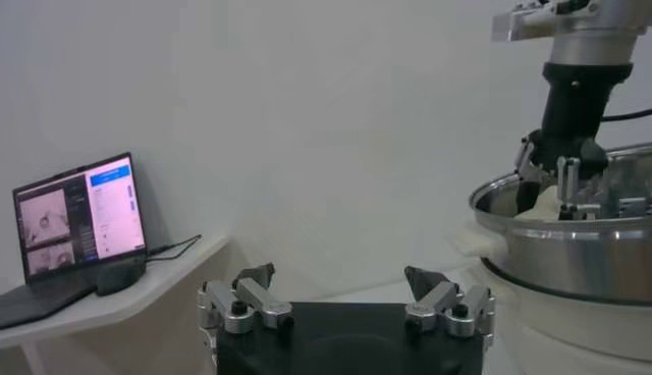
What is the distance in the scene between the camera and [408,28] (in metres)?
0.665

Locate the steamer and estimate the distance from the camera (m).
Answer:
(569, 256), 0.280 m

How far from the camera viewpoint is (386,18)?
66.8cm

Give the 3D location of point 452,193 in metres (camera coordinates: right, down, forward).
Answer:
(0.267, 0.009, 0.714)

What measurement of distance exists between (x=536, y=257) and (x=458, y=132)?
43.2 cm

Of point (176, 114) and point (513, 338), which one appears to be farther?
point (176, 114)

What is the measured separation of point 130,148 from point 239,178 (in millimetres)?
282

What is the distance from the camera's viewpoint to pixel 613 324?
27.7 centimetres

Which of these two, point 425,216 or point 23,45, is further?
point 23,45

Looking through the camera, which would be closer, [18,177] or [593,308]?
[593,308]

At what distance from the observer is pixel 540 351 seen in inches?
13.55

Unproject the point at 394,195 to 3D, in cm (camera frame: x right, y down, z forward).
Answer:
(14.7, 1.3, 73.3)

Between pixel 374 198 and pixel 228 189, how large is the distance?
33.9 centimetres

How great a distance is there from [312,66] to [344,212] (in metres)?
0.323

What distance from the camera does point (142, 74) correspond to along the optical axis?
2.510 feet

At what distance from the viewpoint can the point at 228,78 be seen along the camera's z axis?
2.423 feet

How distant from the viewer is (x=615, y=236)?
0.839 ft

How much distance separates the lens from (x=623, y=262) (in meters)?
0.257
